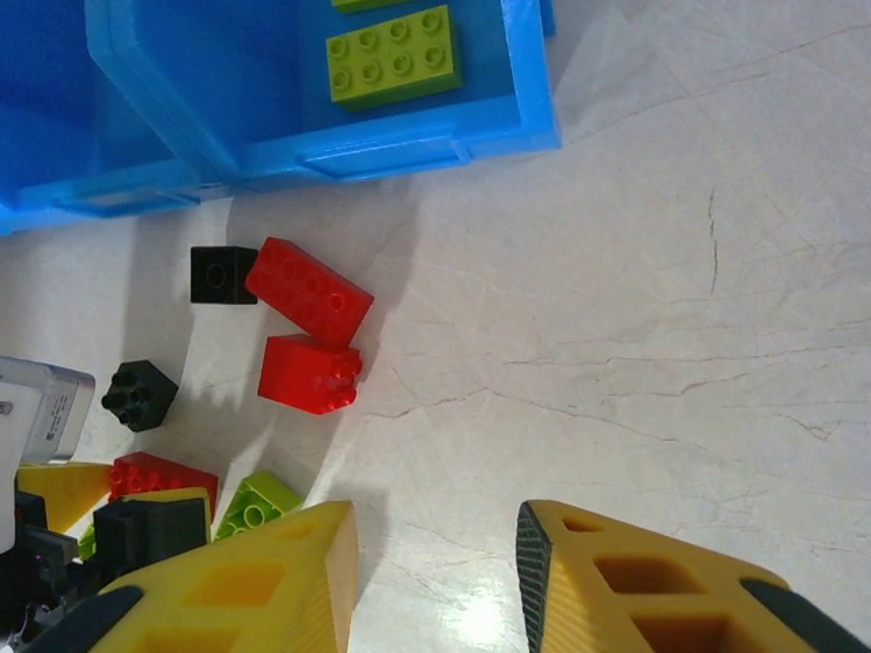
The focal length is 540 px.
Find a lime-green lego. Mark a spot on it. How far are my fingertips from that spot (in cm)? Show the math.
Where the fingertips would meet: at (437, 529), depth ≈ 9.3 cm
Lime-green lego: at (398, 60), depth ≈ 25.6 cm
Forward = object depth - fingertip depth = 25.6 - 9.3 = 16.3 cm
Right of the fingertips ≈ -1.6 cm
Down from the fingertips ≈ -16.4 cm
Total distance = sqrt(forward^2 + right^2 + down^2) = sqrt(16.3^2 + (-1.6)^2 + (-16.4)^2) = 23.2 cm
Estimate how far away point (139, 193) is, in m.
0.276
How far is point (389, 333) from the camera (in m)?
0.285
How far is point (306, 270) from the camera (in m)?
0.277
